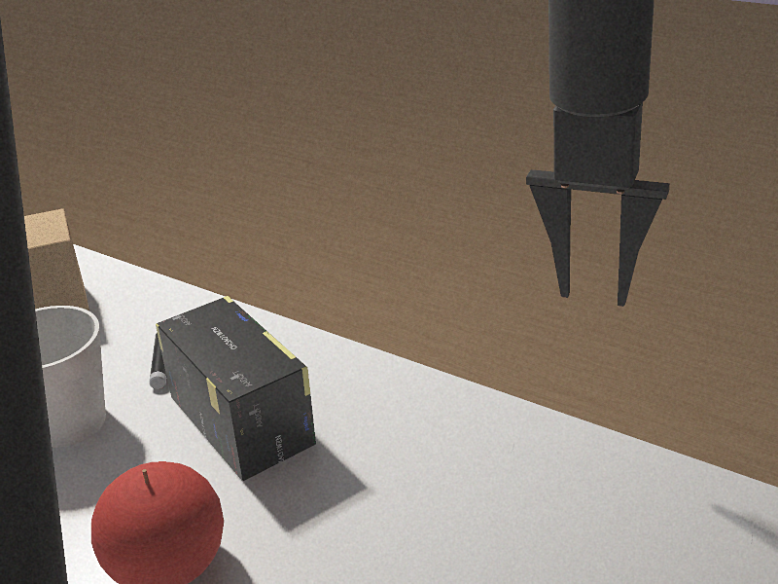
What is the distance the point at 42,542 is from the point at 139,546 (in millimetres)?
245

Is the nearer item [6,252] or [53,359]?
[6,252]

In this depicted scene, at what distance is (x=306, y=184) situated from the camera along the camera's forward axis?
9.325 feet

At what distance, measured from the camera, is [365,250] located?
2464 millimetres

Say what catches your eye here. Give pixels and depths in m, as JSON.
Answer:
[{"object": "box", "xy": [237, 385], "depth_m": 0.607}]

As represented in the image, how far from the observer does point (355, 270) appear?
2377 mm

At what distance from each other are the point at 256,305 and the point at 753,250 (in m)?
1.349

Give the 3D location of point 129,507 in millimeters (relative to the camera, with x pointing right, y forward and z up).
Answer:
(-153, 518, -128)

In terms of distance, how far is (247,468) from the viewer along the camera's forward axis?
62.9cm

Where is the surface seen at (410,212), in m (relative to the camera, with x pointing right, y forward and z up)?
(0.066, 2.649, 0.240)

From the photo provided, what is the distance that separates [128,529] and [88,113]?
3.242m

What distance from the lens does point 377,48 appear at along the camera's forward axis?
404.3 cm

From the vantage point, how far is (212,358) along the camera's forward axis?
2.082 feet

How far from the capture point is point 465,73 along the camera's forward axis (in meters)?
3.701

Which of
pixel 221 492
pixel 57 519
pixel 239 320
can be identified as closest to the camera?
pixel 57 519

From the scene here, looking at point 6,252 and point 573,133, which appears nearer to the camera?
point 6,252

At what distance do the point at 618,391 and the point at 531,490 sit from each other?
1.351 m

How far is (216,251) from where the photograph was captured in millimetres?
2491
